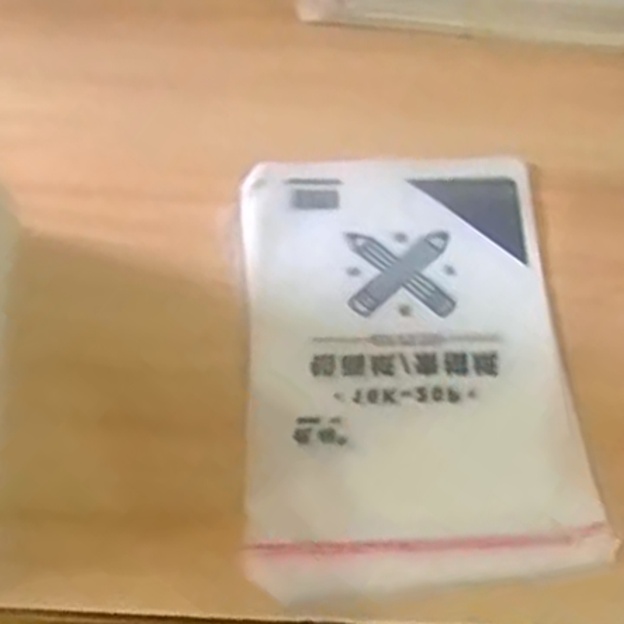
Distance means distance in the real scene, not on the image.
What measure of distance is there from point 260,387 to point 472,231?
192mm

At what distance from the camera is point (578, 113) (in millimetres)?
768

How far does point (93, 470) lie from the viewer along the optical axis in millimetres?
605

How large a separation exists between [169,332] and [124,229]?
8.4 cm

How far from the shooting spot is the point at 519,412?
609 mm

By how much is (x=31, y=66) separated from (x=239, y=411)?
35.7 cm

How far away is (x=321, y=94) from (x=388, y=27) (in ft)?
0.291

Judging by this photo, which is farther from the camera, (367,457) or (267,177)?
(267,177)

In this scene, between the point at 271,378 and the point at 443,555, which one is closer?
the point at 443,555

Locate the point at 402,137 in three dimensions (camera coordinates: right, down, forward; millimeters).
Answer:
(73, -140, 768)

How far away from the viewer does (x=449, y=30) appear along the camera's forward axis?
0.802 meters

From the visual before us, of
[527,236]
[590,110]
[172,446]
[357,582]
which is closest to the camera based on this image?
[357,582]

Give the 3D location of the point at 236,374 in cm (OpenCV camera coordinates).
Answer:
(-4.8, 4.1, 63.5)

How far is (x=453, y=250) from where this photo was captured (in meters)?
0.680

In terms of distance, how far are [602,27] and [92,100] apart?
40.6 centimetres

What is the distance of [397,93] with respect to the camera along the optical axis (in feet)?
2.571

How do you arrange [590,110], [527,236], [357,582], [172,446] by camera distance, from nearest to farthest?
[357,582]
[172,446]
[527,236]
[590,110]

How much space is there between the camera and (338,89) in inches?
30.77

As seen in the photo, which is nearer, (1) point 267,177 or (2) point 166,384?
(2) point 166,384

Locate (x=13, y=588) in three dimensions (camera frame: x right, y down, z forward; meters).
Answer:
(-0.168, 0.156, 0.564)

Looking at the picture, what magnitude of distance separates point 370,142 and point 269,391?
9.67 inches

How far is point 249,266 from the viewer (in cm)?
67.4

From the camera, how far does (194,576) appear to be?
571 millimetres
